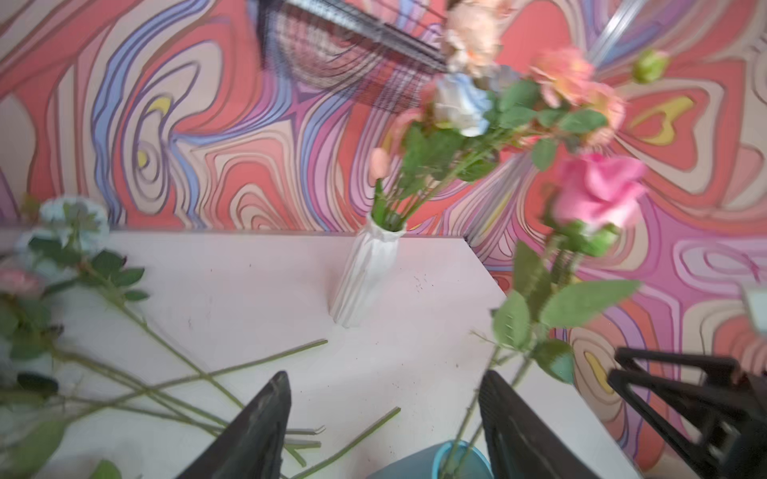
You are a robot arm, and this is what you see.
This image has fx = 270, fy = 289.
TCP delta to the thin flower stem at (392,413) ... Right 0.5 inches; down 14.6 inches; forward 8.5 inches
depth at the white vase ... 17.3 inches
the white vase horizontal offset from tool tip ... Left 0.8 inches
